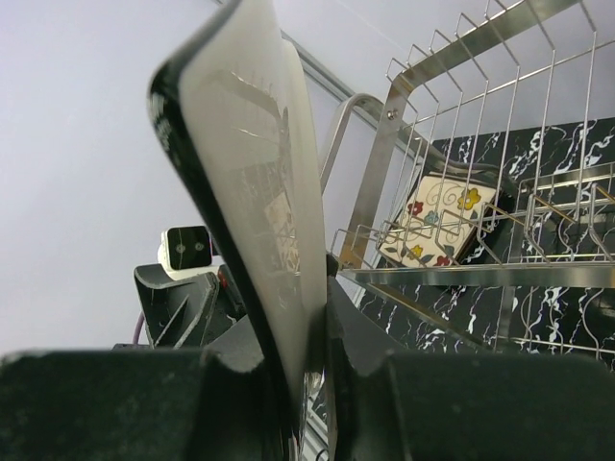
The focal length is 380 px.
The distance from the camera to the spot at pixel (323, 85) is 85.4 cm.
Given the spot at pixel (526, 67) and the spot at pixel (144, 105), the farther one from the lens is the spot at pixel (144, 105).
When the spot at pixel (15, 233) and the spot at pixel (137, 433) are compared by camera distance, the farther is the spot at pixel (15, 233).
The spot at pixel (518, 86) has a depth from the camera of 62.8 cm.
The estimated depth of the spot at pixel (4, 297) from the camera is 63.8 cm.
